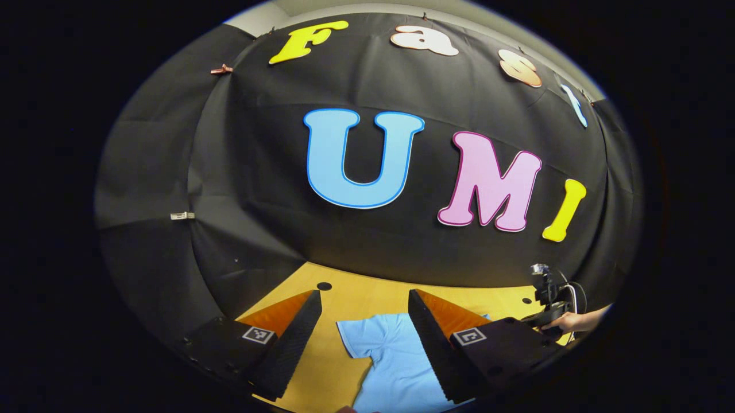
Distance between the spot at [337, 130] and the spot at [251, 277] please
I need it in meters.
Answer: Close to 0.705 m.
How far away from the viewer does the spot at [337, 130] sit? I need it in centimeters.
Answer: 45.0 cm, roughly.
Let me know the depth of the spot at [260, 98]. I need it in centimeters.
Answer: Close to 43.2 cm.
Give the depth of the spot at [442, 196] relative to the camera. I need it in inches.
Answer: Somewhere near 19.3 in.
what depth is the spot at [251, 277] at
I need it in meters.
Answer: Its depth is about 0.603 m.
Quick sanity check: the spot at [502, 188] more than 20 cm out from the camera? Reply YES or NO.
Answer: YES
